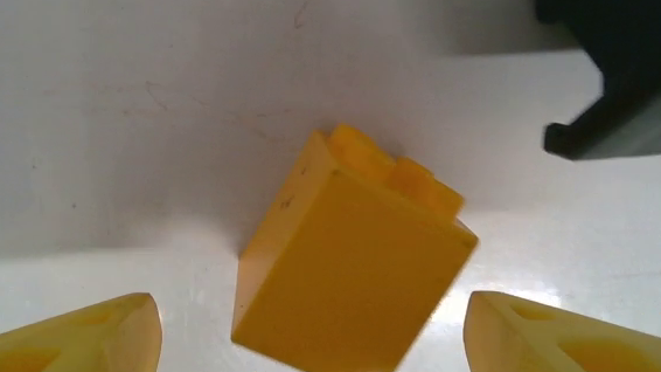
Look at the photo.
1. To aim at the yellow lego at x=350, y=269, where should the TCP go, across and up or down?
In the wrist camera view, aligning the jaws with the yellow lego at x=350, y=269 takes a move of 0.3in to the right and 0.7in up.
